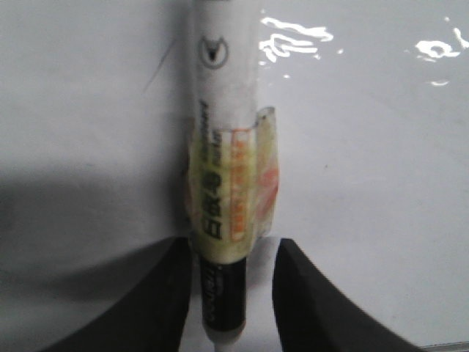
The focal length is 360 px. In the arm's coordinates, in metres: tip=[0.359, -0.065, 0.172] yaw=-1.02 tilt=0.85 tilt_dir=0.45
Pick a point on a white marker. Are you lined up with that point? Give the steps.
White marker: pixel (223, 183)
Spot straight below the gripper: (233, 264)
Offset right in the picture ≈ -0.008 m
Offset up in the picture ≈ 0.011 m
Picture right, in the arm's axes = (cos(yaw), sin(yaw)) = (cos(-1.02), sin(-1.02)) = (0.523, -0.852)
Picture up, in the arm's axes = (-sin(yaw), cos(yaw)) = (0.852, 0.523)
Move = offset right * picture right + offset up * picture up = -0.008 * (0.523, -0.852) + 0.011 * (0.852, 0.523) = (0.005, 0.013) m
New position = tip + move = (0.359, -0.065) + (0.005, 0.013) = (0.364, -0.052) m
Length of the move = sqrt(0.005^2 + 0.013^2) = 0.014 m
Lined up (within 0.02 m)? 0.014 < 0.02, so yes
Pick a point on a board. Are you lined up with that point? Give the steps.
Board: pixel (366, 147)
Spot straight below the gripper: (233, 264)
Offset right in the picture ≈ 0.042 m
Offset up in the picture ≈ 0.036 m
Picture right, in the arm's axes = (cos(yaw), sin(yaw)) = (cos(-1.02), sin(-1.02)) = (0.523, -0.852)
Picture up, in the arm's axes = (-sin(yaw), cos(yaw)) = (0.852, 0.523)
Move = offset right * picture right + offset up * picture up = 0.042 * (0.523, -0.852) + 0.036 * (0.852, 0.523) = (0.053, -0.017) m
New position = tip + move = (0.359, -0.065) + (0.053, -0.017) = (0.412, -0.082) m
Length of the move = sqrt(0.053^2 + (-0.017)^2) = 0.056 m
Lined up (within 0.02 m)? 0.056 >= 0.02, so no
